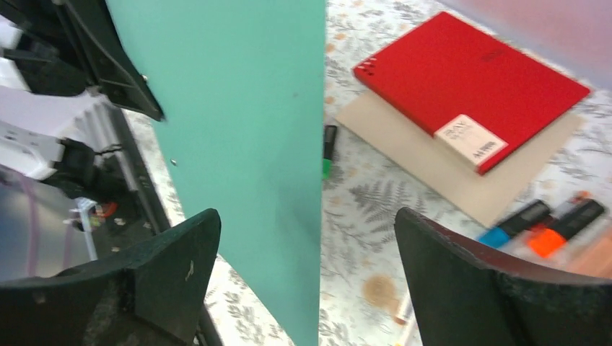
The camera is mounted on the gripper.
Compare the depth of the spot at x=55, y=48 and the spot at x=452, y=67. Which is farther?
=> the spot at x=452, y=67
Camera distance of the spot at x=378, y=217?
=> 487 mm
distance from camera to the spot at x=594, y=206?
=> 403 mm
Checking: how far is the spot at x=496, y=241 from the spot at x=64, y=100?
=> 972 mm
Give the range difference of the spot at x=496, y=241 relative to the spot at x=151, y=326.
=> 331 mm
Estimate the camera's range to the spot at x=64, y=100.
=> 769 mm
